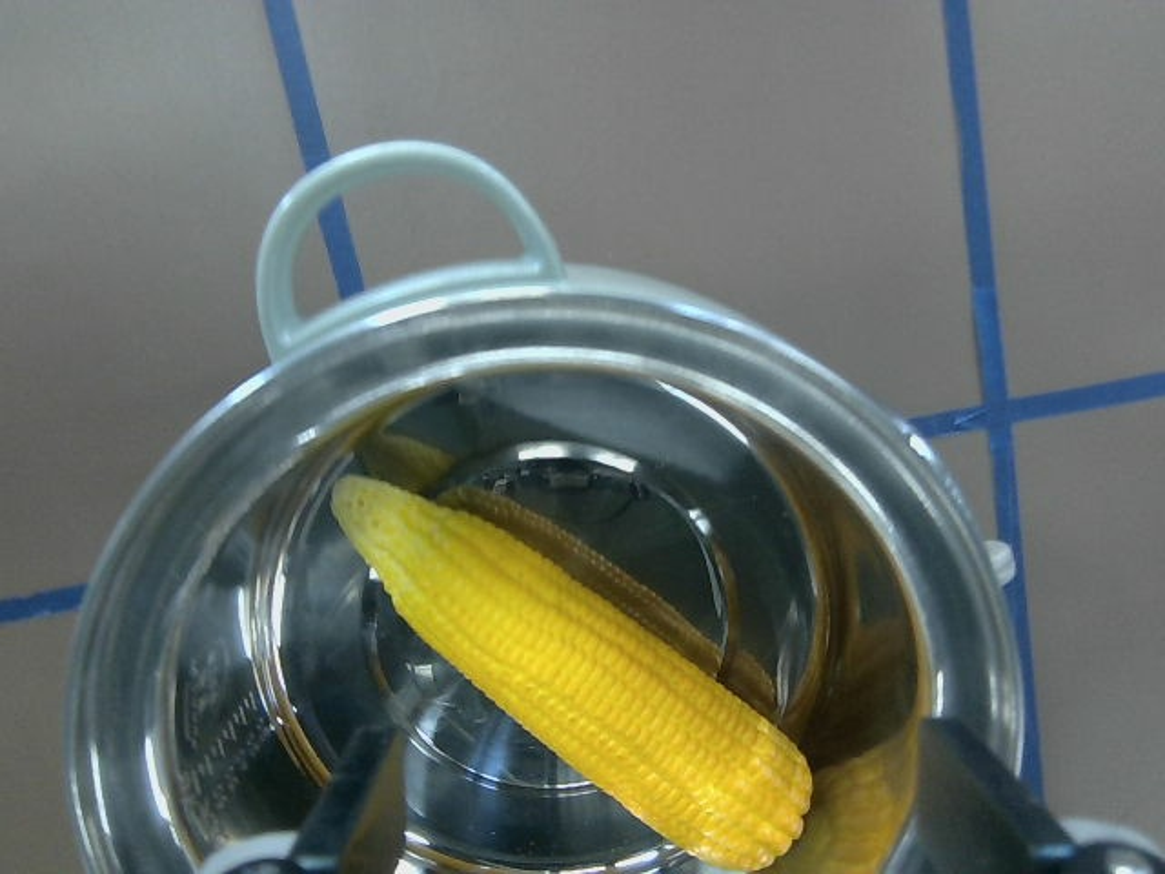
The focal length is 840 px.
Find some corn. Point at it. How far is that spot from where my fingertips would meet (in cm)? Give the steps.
Where the fingertips would meet: at (652, 742), depth ~ 16.0 cm
Corn: at (592, 683), depth ~ 24.9 cm
Forward = object depth - fingertip depth = 24.9 - 16.0 = 8.9 cm
Right of the fingertips ~ -1.1 cm
Down from the fingertips ~ 1.5 cm
Distance = sqrt(forward**2 + right**2 + down**2) = sqrt(8.9**2 + (-1.1)**2 + 1.5**2) = 9.1 cm
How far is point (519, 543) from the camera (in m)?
0.266
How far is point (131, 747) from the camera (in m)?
0.211
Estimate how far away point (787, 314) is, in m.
0.324
